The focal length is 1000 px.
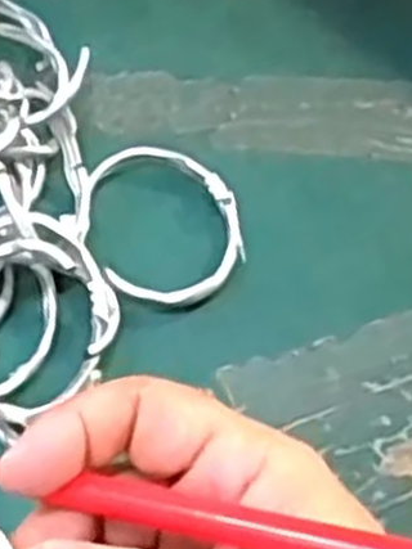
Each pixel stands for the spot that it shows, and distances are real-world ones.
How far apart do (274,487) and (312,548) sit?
0.062ft

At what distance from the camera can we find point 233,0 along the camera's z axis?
442 mm

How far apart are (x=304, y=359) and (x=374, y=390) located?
25 mm

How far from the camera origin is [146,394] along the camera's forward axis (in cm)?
24.7

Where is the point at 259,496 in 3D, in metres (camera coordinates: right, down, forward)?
(0.012, 0.051, 0.237)

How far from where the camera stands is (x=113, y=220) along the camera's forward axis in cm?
37.4

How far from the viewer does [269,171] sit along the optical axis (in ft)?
1.285

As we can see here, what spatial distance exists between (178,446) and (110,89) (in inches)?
8.16

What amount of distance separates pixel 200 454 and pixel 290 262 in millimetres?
139

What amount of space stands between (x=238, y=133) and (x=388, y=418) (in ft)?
0.423

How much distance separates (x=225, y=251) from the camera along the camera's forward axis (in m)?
0.367

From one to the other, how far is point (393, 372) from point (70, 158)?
0.465ft

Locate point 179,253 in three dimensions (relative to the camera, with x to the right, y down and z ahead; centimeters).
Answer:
(-1.0, -0.8, 36.6)

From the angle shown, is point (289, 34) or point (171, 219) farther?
point (289, 34)

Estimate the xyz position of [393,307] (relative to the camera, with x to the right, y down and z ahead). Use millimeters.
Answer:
(66, 11, 364)

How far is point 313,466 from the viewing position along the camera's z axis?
247 millimetres

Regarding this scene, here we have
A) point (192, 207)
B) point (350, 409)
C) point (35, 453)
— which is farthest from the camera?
point (192, 207)

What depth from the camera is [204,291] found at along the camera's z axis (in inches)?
14.04

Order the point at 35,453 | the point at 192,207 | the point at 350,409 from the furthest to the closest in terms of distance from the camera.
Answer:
the point at 192,207
the point at 350,409
the point at 35,453

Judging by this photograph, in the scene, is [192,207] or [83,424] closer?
[83,424]

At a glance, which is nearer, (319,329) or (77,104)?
(319,329)

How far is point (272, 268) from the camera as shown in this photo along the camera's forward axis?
370 millimetres

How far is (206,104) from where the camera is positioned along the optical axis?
409 mm
